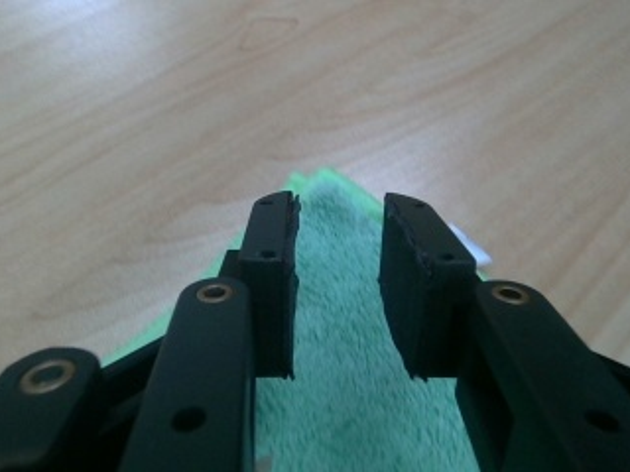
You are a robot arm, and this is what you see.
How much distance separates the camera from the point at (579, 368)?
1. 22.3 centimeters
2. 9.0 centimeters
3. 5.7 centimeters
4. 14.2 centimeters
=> 3
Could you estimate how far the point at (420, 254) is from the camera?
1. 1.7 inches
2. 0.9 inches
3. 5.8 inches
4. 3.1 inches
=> 4
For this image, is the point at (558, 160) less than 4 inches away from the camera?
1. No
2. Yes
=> 1
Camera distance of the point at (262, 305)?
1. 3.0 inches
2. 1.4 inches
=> 1
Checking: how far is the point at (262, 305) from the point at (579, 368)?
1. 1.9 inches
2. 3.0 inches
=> 1
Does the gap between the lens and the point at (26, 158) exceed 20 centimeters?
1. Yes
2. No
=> 2
